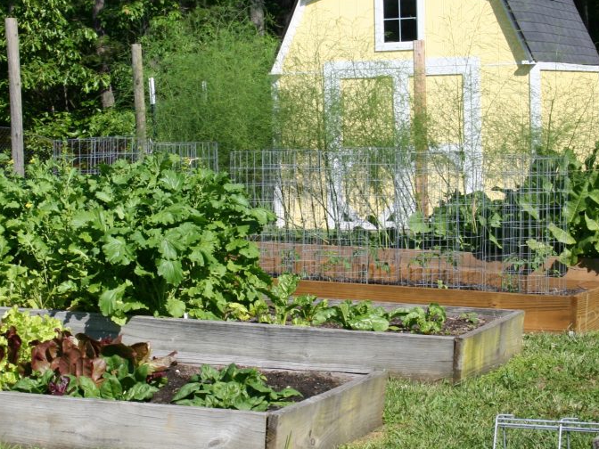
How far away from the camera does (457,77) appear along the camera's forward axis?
12.1 metres

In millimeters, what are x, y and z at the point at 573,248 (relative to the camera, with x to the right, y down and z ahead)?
(2283, 202, 8424)

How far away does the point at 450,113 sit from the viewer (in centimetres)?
1081

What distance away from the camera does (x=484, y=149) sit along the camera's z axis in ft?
32.6

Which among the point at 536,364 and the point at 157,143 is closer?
the point at 536,364

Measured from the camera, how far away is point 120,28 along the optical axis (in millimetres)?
20106

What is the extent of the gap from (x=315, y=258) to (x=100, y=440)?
3.88 metres

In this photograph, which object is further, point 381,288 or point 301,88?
point 301,88

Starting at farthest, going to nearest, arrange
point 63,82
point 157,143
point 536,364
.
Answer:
point 63,82, point 157,143, point 536,364

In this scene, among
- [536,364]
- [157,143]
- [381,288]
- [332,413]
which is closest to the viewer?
[332,413]

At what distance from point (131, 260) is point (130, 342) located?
550mm

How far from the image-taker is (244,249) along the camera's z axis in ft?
19.8

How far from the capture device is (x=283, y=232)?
329 inches

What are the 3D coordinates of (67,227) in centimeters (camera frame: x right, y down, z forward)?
(-147, 2, 618)

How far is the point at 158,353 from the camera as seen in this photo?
5.56 metres

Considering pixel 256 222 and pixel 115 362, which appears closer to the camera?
pixel 115 362

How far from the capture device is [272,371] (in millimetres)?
5202

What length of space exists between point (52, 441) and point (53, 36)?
1609 cm

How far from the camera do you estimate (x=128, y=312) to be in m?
5.77

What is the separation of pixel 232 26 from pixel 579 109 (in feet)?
15.9

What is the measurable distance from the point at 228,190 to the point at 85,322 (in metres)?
1.19

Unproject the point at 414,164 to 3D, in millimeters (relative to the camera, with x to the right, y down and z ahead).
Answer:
(944, -494, 8171)

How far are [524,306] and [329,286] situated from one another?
1439 millimetres
